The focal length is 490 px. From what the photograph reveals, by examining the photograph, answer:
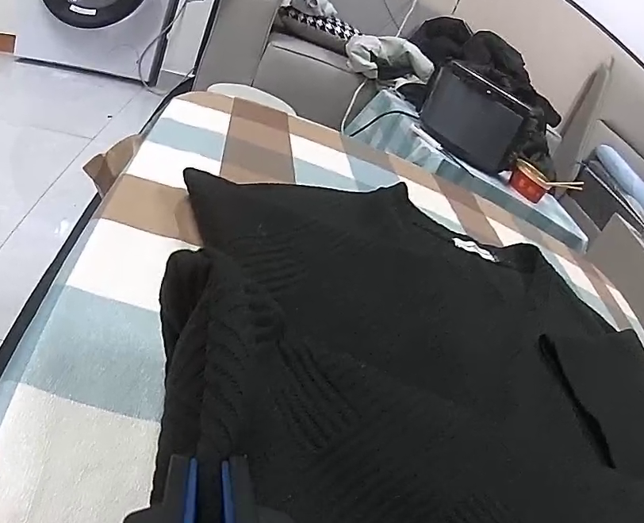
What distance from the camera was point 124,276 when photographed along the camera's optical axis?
0.286 meters

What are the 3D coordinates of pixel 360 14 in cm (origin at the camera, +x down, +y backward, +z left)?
(-140.5, -255.9, -28.6)

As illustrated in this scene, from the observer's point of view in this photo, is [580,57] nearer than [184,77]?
No

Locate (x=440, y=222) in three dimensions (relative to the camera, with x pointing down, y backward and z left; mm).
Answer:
(-48, -568, -140)

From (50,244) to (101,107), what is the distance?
972 millimetres

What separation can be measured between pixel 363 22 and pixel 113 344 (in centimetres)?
276.2

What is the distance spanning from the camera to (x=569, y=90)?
292.2cm

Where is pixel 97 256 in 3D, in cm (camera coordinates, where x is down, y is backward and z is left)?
(-0.6, -28.9, 14.1)

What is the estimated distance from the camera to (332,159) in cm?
59.0

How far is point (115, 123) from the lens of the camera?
68.50 inches

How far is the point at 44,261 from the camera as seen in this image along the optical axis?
1.023m

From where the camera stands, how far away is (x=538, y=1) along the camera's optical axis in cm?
261.3

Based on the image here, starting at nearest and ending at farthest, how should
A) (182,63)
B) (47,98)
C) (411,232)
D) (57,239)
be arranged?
(411,232) → (57,239) → (47,98) → (182,63)

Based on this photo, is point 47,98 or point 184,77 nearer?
point 47,98

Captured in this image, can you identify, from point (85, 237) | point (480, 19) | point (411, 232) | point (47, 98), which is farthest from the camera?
point (480, 19)

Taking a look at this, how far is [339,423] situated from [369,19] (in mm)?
2805

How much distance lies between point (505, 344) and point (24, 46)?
2499 mm

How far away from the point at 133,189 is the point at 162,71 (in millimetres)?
2058

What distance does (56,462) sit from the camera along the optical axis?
175mm

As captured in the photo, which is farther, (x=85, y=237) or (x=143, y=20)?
(x=143, y=20)

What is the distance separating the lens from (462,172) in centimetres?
129.1

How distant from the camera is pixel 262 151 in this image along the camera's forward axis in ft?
1.720

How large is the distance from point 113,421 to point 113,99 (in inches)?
80.14
